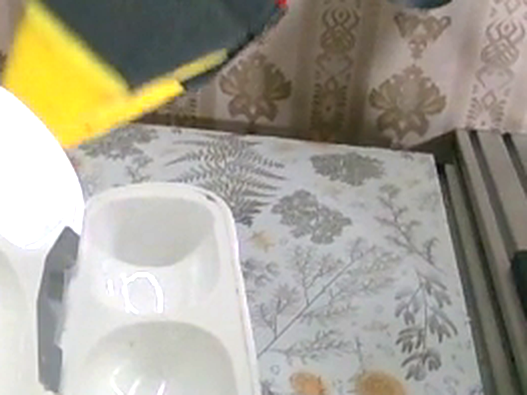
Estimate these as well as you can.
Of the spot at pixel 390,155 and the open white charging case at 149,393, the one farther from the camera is the spot at pixel 390,155.
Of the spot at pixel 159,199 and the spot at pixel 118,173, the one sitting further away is the spot at pixel 118,173.
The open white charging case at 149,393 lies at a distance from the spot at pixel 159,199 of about 0.036 meters.
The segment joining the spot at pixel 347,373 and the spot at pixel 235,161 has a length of 0.259 meters.
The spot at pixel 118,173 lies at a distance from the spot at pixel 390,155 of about 0.235 meters.
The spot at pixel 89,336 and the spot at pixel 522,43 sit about 0.696 meters from each other.
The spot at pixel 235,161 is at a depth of 0.664 meters.
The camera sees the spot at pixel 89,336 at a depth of 0.075 meters.
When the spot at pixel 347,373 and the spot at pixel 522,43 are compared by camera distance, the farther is the spot at pixel 522,43.
